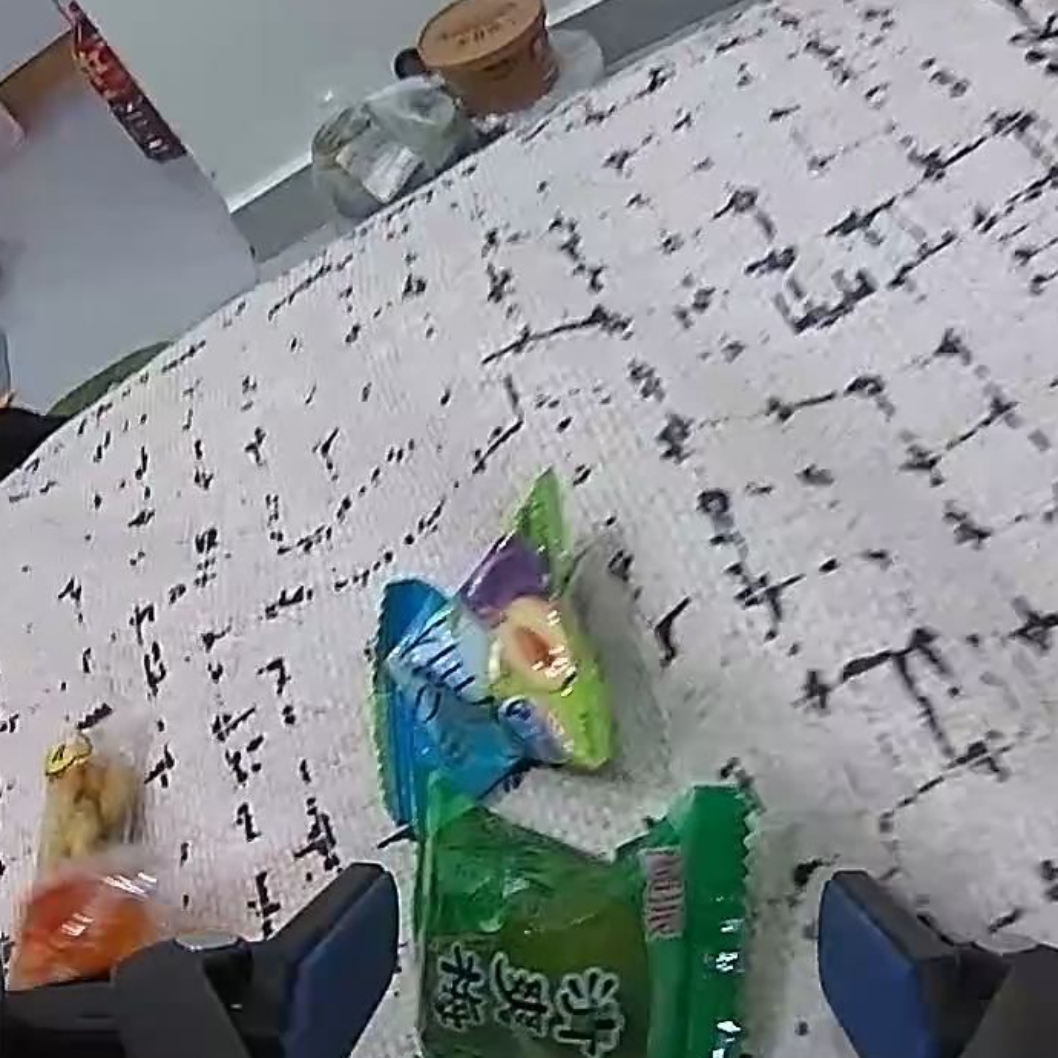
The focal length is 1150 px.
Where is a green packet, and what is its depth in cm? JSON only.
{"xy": [603, 971], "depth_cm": 15.8}
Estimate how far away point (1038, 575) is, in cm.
18.4
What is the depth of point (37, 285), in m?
1.514
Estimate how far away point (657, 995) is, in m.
0.158
